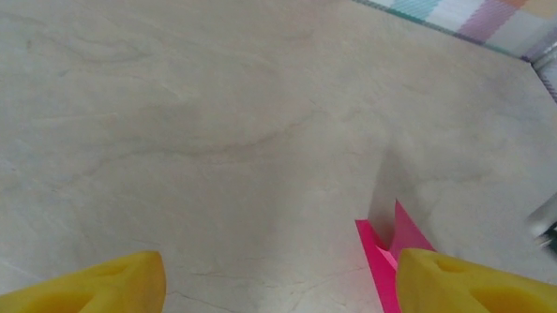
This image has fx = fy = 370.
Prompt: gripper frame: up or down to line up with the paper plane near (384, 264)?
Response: down

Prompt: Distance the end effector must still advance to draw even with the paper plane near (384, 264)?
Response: 0.186 m

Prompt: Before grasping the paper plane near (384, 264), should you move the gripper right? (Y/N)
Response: Y

